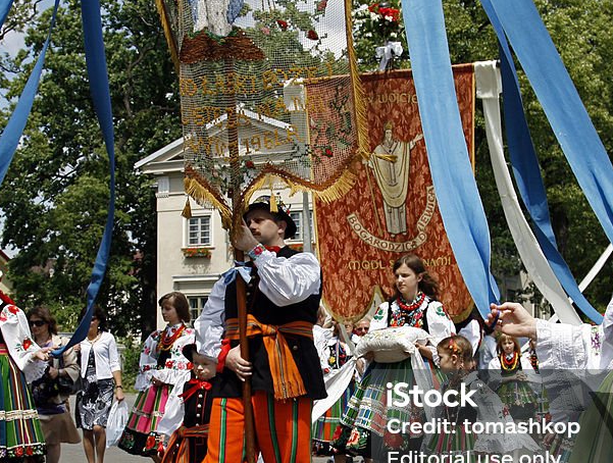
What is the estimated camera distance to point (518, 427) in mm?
9133

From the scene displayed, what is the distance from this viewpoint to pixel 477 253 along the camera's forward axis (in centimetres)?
445

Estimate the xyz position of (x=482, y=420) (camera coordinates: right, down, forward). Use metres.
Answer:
(1.29, 1.38, 7.32)

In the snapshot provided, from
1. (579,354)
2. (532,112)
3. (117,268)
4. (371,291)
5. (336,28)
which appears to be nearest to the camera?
(579,354)

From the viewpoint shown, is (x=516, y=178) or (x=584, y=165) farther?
(x=516, y=178)

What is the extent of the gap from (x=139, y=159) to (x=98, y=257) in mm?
29725

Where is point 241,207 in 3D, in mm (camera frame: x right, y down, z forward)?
(-362, -132, 5580)

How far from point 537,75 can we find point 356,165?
1.16m

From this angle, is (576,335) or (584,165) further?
(584,165)

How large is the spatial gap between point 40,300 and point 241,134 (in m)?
30.1

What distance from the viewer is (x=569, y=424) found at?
4.22m

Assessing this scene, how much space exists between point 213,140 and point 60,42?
1210 inches

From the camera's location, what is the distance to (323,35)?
5.75 m

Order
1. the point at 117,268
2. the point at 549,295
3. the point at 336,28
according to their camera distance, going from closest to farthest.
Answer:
the point at 549,295
the point at 336,28
the point at 117,268

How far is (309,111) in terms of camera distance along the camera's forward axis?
18.6 feet

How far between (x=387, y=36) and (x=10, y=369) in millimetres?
5245

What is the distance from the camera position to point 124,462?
13.1m

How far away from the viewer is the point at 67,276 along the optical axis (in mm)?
34252

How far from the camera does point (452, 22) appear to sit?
22.8m

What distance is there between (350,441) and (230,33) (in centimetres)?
324

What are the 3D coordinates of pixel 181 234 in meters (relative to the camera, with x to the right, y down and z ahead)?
(-4.46, 0.09, 35.64)

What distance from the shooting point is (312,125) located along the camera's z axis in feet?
18.7

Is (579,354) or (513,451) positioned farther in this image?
(513,451)
